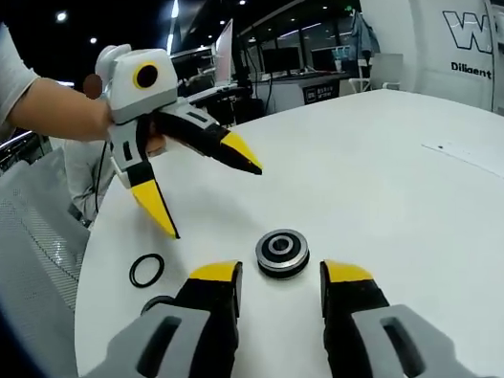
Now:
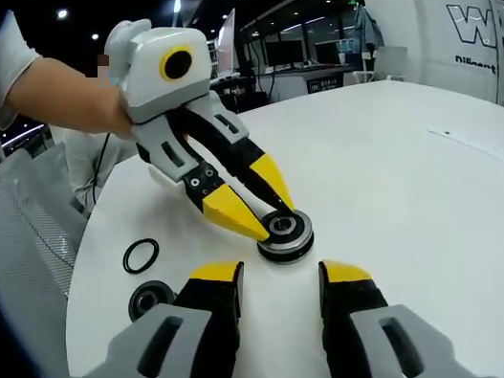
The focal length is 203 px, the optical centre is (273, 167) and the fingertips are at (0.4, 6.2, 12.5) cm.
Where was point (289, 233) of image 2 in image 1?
[286, 253]
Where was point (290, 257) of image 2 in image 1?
[287, 274]
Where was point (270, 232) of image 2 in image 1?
[269, 251]
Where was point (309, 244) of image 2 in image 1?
[305, 262]
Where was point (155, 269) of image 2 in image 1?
[161, 284]
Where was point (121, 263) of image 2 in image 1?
[128, 277]
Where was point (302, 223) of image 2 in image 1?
[299, 243]
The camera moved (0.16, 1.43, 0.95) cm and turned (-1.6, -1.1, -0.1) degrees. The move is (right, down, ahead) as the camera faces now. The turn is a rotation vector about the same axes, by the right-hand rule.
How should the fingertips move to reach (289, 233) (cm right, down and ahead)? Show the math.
In image 1: (286, 253)
Lens distortion: too large to triangulate
Depth: about 13.1 cm
Right of the camera: about 1.0 cm
Down from the camera: about 4.5 cm
Offset = (right, down, depth) - fingertips = (1.0, 4.5, 13.1) - (0.4, 6.2, 12.5) = (0.6, -1.7, 0.6) cm
Between the fingers? maybe
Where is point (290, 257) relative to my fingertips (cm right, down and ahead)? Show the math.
In image 1: (287, 274)
Lens distortion: too large to triangulate
Depth: about 12.7 cm
Right of the camera: about 1.1 cm
Down from the camera: about 6.1 cm
Offset = (right, down, depth) - fingertips = (1.1, 6.1, 12.7) - (0.4, 6.2, 12.5) = (0.7, -0.1, 0.2) cm
Between the fingers? yes
